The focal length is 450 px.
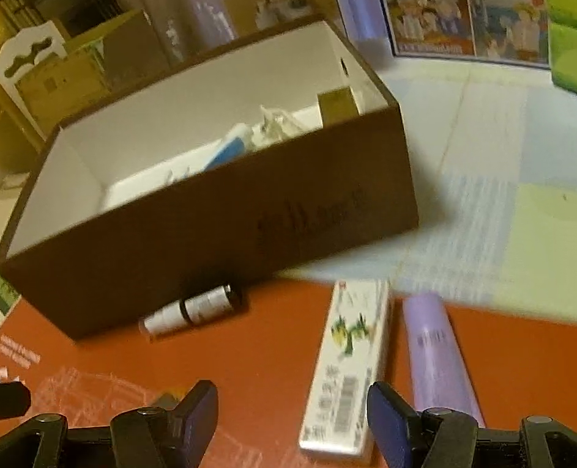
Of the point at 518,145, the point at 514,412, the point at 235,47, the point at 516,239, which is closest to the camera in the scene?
the point at 514,412

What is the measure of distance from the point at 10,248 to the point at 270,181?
9.47 inches

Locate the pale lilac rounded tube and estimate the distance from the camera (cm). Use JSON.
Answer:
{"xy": [435, 353], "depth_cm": 26.3}

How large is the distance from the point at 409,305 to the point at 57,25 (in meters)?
1.650

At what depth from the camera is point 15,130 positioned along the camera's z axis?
1.373 metres

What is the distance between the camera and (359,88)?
1.394ft

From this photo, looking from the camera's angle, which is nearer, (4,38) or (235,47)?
(235,47)

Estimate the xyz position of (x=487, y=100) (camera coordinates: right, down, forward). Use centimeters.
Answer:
(21.8, -15.3, 46.1)

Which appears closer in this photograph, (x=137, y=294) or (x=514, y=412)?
(x=514, y=412)

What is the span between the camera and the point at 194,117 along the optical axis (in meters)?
0.528

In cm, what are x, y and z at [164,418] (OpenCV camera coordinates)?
(-2.8, 4.1, 9.4)

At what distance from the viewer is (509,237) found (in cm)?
32.9

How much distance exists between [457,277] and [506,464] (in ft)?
0.833

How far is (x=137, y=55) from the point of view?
120.1cm

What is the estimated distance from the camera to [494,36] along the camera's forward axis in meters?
0.485

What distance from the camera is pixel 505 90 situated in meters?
0.467

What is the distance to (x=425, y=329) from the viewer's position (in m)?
0.274

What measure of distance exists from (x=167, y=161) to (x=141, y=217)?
266 millimetres
